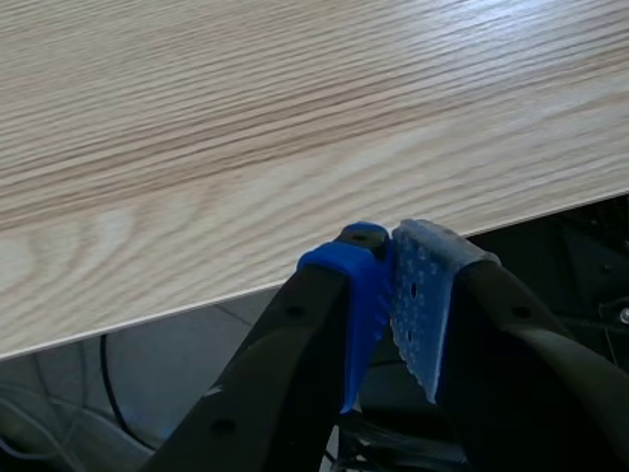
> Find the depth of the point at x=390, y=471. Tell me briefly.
Roughly 36.5 cm.
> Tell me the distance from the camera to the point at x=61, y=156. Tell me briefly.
18.6 cm, roughly.
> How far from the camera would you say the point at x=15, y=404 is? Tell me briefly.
Around 90.0 cm.
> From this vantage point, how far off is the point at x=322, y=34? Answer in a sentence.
That's 18.1 cm.
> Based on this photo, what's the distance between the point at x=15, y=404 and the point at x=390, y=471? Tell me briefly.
Best guess: 73.1 cm.
